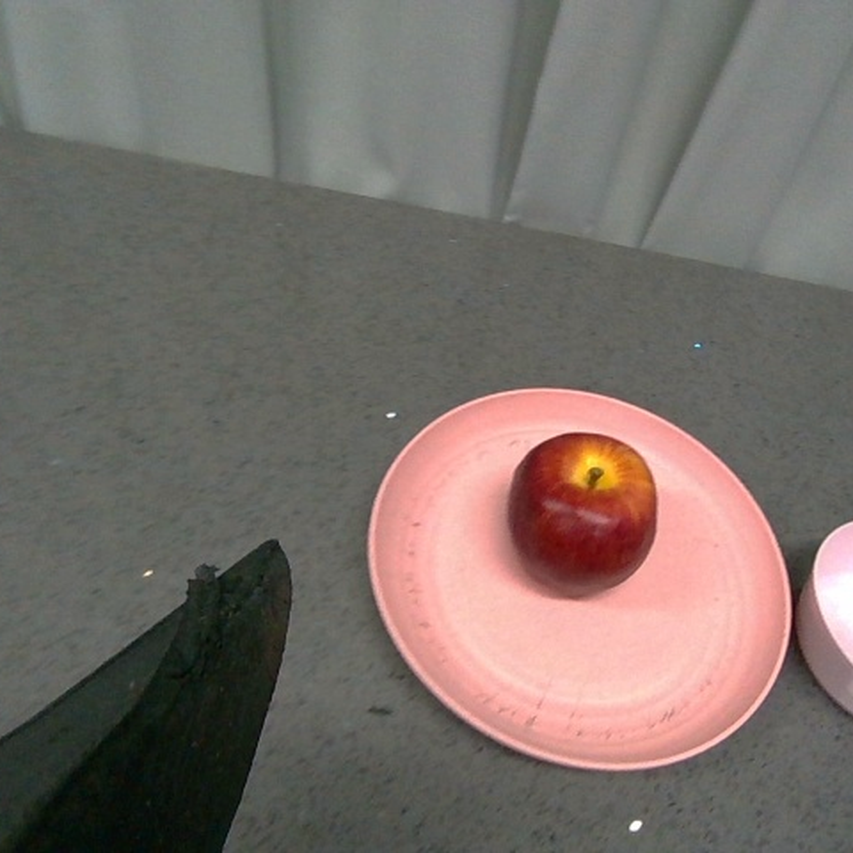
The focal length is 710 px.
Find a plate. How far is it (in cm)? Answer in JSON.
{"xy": [633, 676], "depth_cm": 36.0}
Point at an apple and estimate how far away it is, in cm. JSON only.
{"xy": [581, 489], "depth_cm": 33.9}
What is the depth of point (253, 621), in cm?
8.6
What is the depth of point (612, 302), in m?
0.58
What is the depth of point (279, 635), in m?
0.10
